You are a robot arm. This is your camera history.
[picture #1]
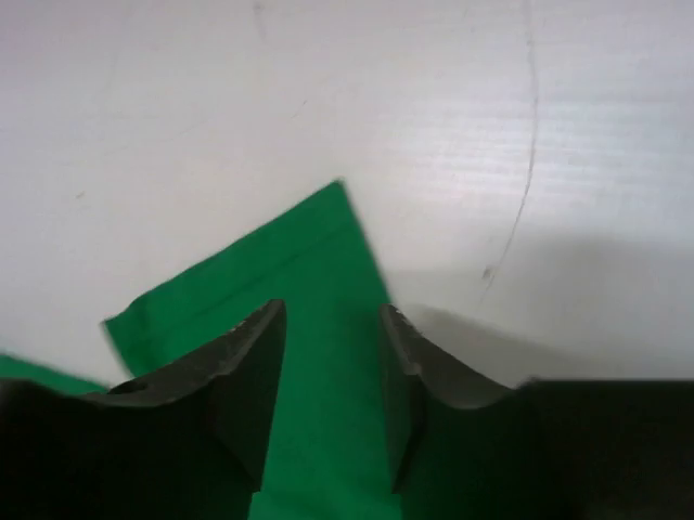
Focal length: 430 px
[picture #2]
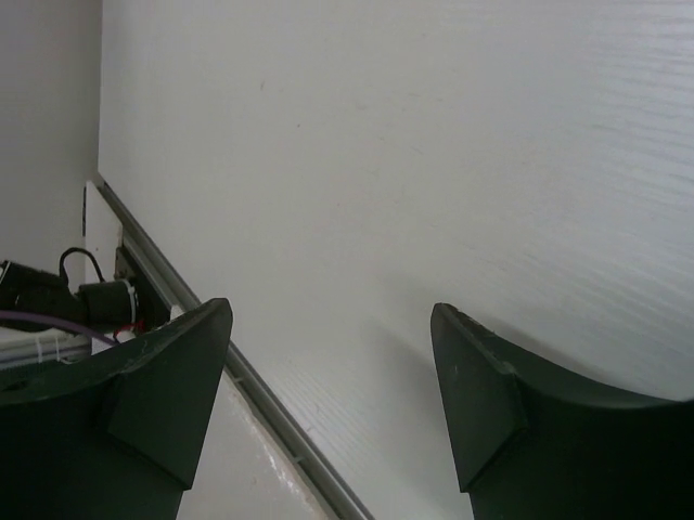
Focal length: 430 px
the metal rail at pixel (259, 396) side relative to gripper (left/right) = left
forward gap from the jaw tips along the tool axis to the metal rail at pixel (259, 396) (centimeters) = 4.9
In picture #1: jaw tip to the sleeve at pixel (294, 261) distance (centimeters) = 5.7
